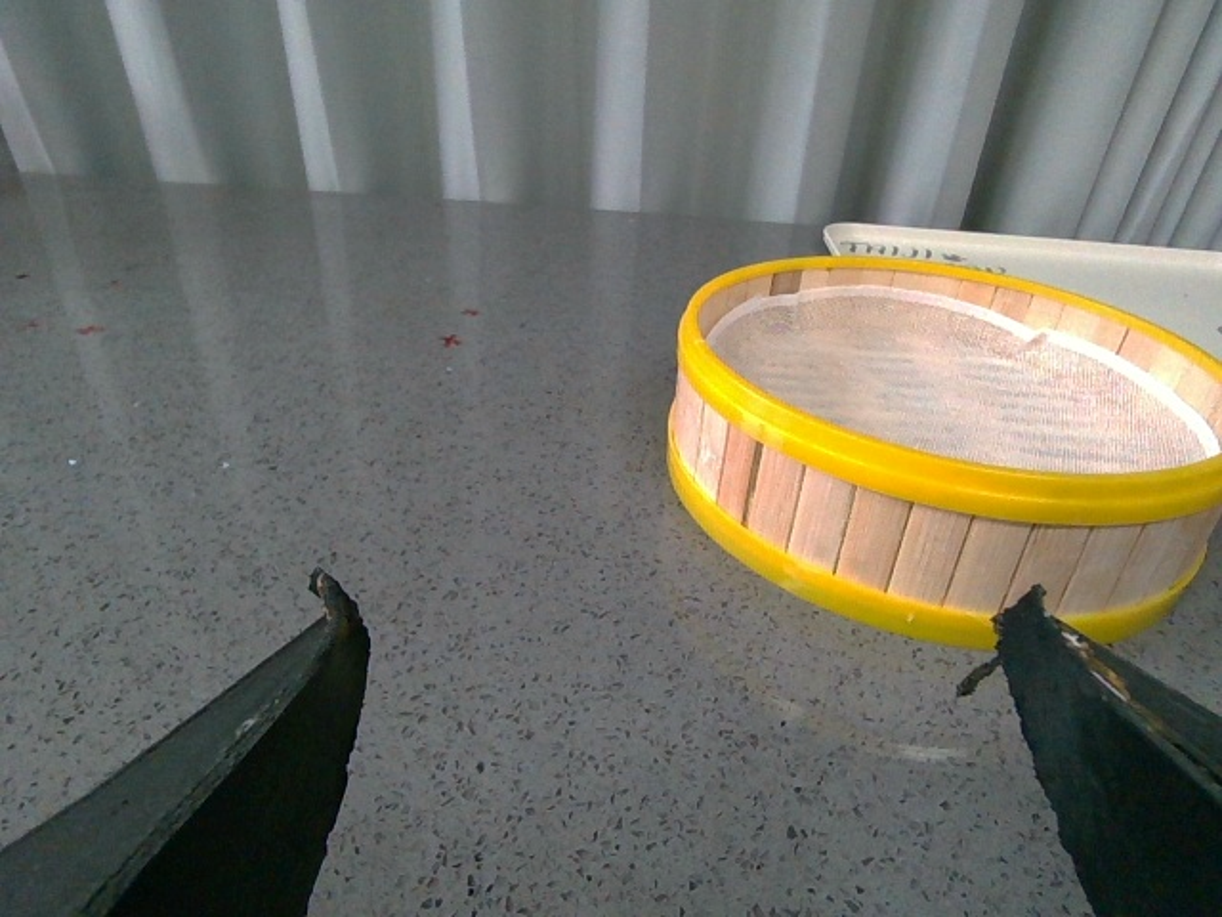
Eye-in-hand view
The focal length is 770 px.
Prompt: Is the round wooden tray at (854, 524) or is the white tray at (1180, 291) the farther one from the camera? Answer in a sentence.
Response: Between the round wooden tray at (854, 524) and the white tray at (1180, 291), the one lying at greater depth is the white tray.

